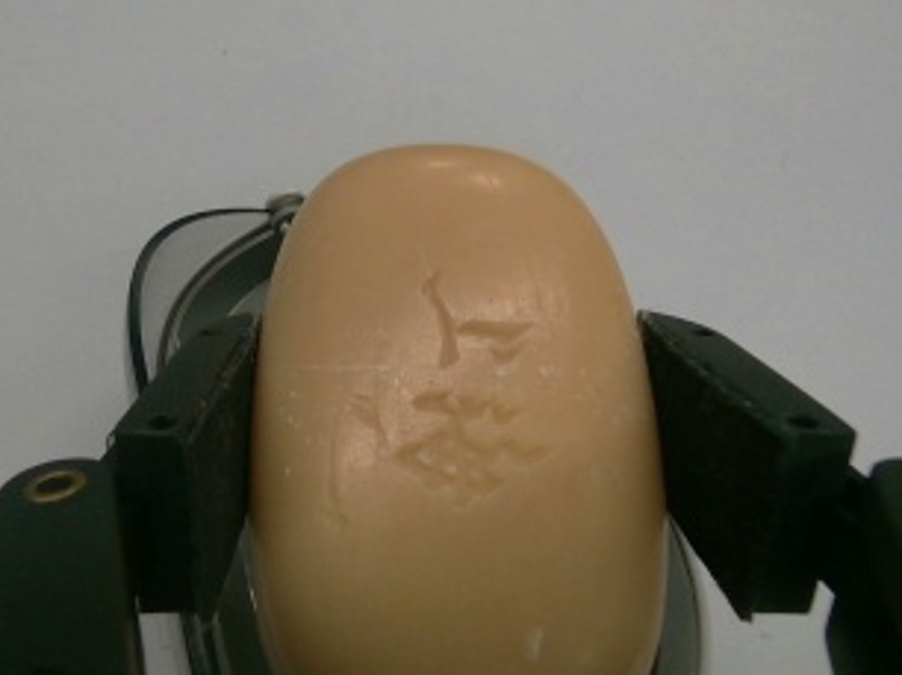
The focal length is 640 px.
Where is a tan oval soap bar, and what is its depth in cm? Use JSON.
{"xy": [461, 514], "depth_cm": 7.4}
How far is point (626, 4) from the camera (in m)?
0.28
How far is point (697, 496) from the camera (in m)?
0.08
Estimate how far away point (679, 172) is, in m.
0.22
